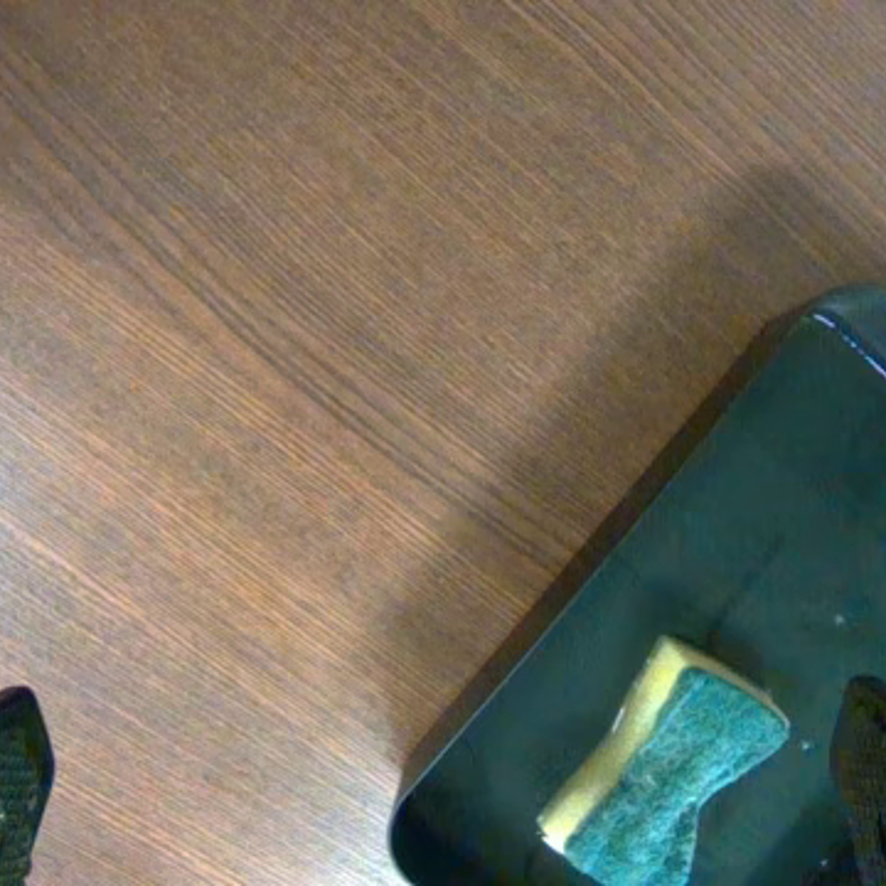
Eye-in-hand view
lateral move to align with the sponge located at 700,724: right: 9.4 cm
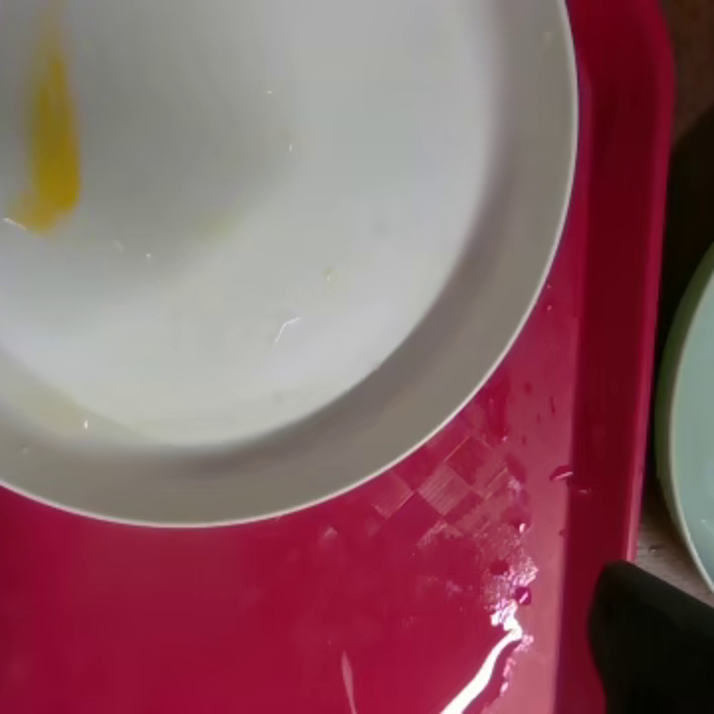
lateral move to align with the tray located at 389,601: right: 3.4 cm
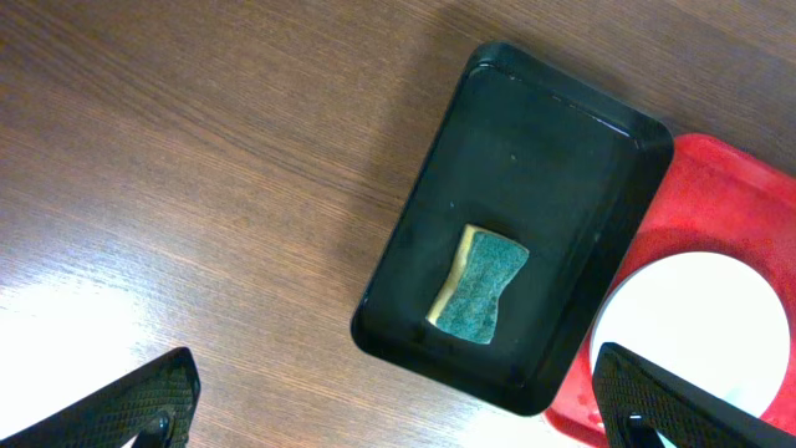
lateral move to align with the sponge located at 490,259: right: 7.7 cm
